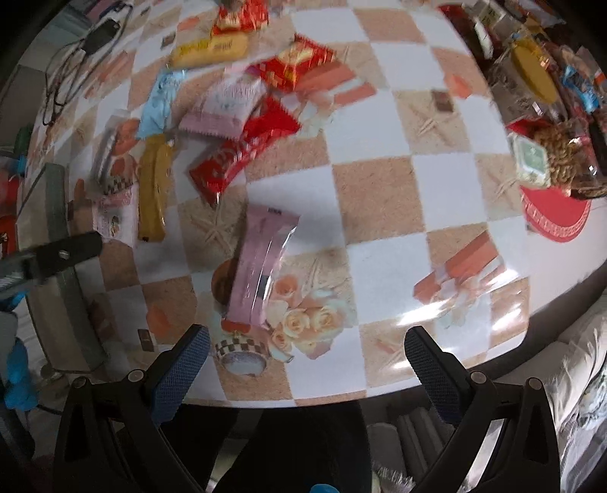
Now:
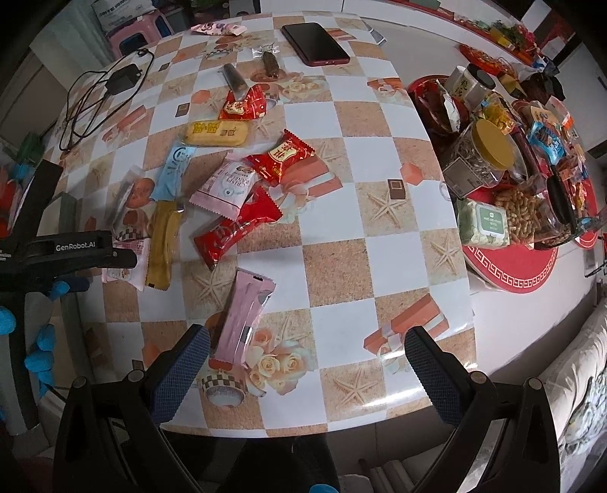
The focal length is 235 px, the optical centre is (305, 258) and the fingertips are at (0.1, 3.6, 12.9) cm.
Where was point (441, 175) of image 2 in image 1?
[488, 93]
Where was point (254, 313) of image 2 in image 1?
[272, 258]
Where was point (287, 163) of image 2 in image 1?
[302, 68]
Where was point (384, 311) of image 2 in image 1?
[439, 250]
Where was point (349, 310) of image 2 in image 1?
[396, 248]
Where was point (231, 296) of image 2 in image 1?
[242, 238]
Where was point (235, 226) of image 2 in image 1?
[239, 147]
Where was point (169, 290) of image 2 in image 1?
[166, 241]
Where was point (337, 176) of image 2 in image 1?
[368, 81]
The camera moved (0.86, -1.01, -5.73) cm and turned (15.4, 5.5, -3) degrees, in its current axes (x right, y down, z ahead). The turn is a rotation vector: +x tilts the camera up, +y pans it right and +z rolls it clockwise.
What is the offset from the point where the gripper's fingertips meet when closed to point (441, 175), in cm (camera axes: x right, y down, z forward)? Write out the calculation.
Match in image 1: (488, 93)
Lens distortion: too large to triangulate
Estimated depth ~ 25.9 cm
Right of the camera ~ 18.0 cm
Down from the camera ~ -11.1 cm
Offset = (right, down, depth) - fingertips = (18.0, -11.1, 25.9) - (0.1, 3.6, 12.9) = (17.9, -14.7, 13.0) cm
Between the fingers? no
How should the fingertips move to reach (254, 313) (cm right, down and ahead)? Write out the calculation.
Match in image 1: (272, 258)
Lens distortion: small
With the camera's turn undone = (272, 258) rotated by (-15.4, -5.5, 3) degrees = (245, 321)
Shift in x = 245 - 254 = -9 px, too small to triangulate
Estimated depth ~ 23.0 cm
Right of the camera ~ -5.2 cm
Down from the camera ~ 5.6 cm
Offset = (right, down, depth) - fingertips = (-5.2, 5.6, 23.0) - (0.1, 3.6, 12.9) = (-5.3, 2.0, 10.1) cm
Between the fingers? no
